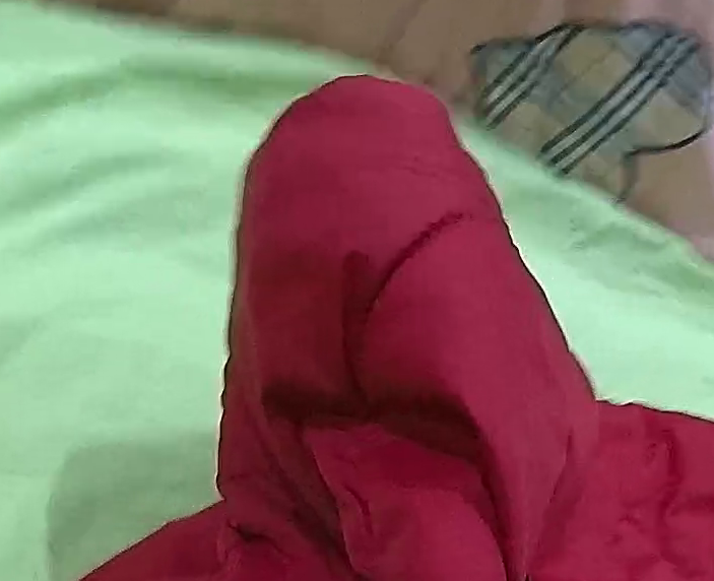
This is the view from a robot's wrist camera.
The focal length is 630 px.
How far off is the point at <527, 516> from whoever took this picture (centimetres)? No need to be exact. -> It's about 9 cm away.
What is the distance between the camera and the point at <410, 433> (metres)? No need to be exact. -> I'd estimate 0.10 m.
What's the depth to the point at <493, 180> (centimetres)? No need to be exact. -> Roughly 43 cm from the viewpoint.
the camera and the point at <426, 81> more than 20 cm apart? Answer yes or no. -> Yes
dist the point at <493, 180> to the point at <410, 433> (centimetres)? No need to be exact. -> That's roughly 35 cm.
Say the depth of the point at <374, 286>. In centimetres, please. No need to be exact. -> The depth is 11 cm.
